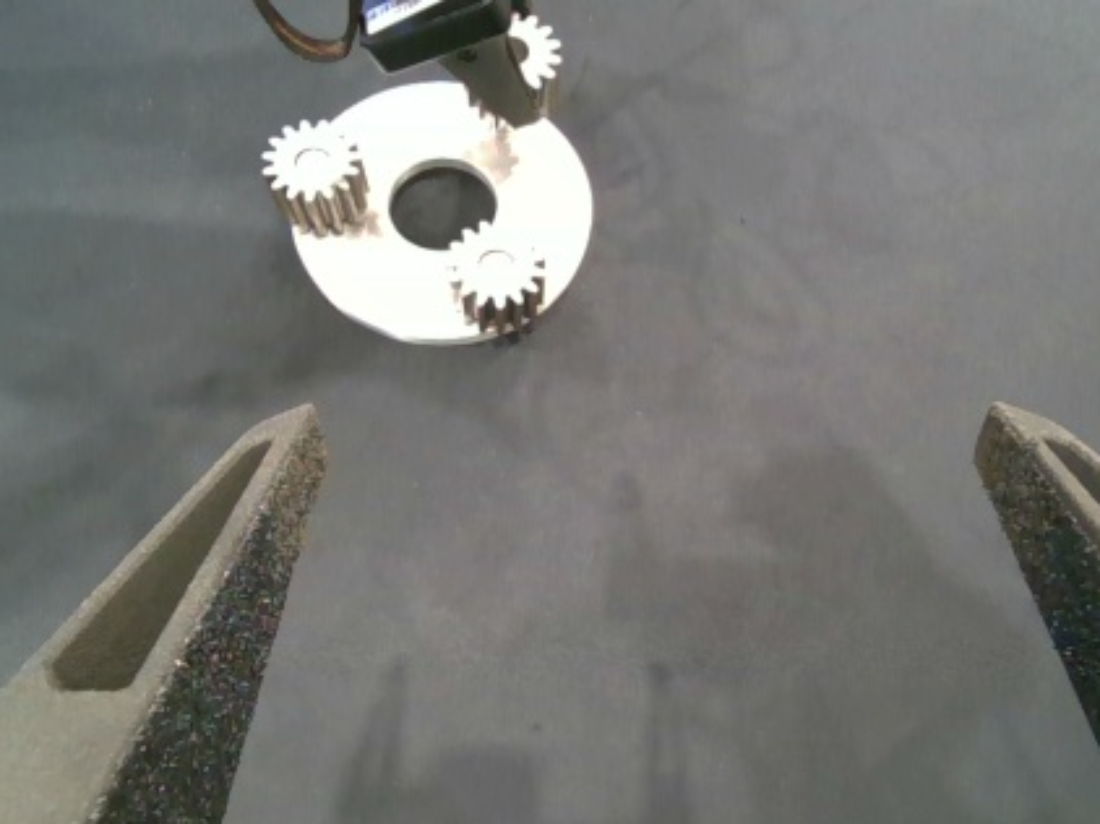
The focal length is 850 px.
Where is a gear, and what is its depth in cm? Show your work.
Position in the image: (314, 160)
Edges: (280, 208), (356, 147)
Size in the image = √((356 - 280)² + (208 - 147)²) = 97 px
Physical size ≈ 4.2 cm
Distance = focal length · physical size / size in the image = 850 · 4.2 / 97 = 36.8 cm
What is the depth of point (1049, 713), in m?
0.348
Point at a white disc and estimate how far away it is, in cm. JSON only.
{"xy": [418, 131], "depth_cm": 39.6}
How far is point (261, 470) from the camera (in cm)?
10.5
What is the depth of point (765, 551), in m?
0.360
